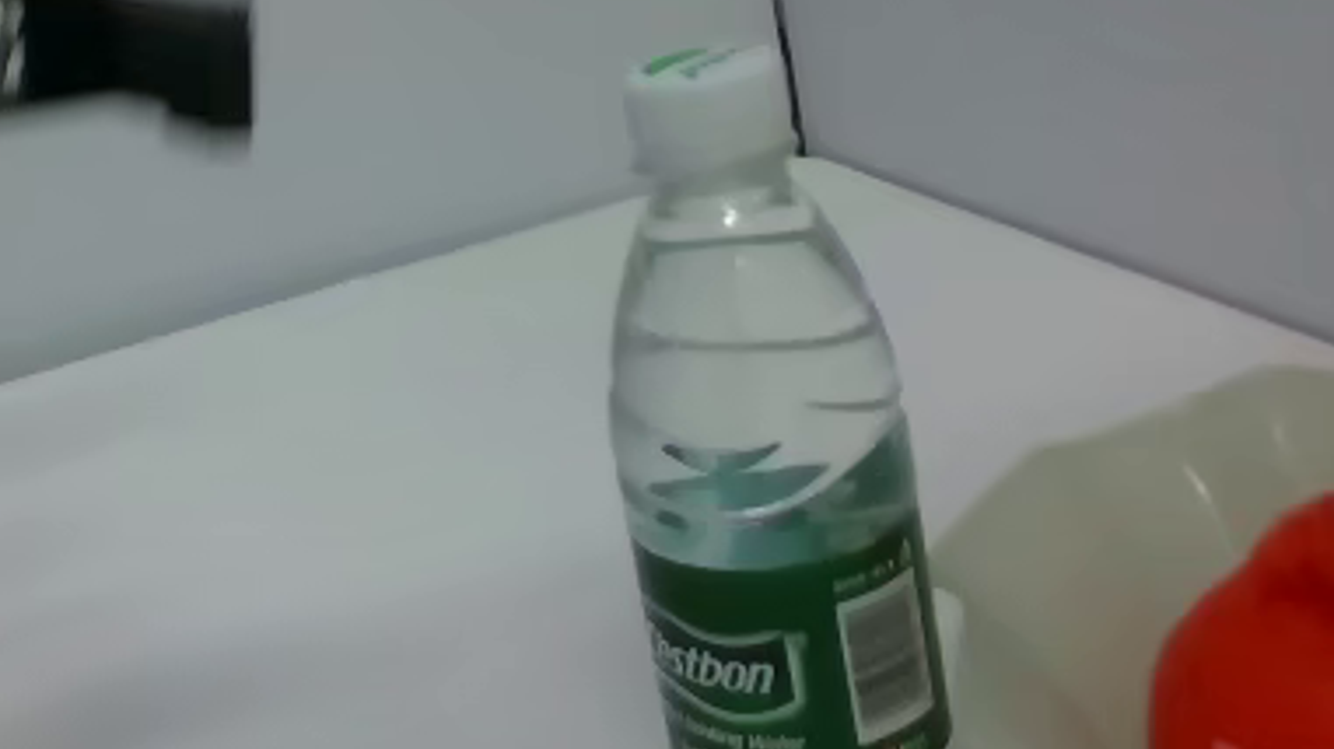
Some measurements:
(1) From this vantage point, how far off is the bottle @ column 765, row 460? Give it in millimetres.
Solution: 416 millimetres
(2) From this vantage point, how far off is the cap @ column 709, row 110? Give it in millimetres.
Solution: 410 millimetres
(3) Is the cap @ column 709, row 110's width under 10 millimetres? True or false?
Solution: False
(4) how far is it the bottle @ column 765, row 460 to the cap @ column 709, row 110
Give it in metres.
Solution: 0.070 metres
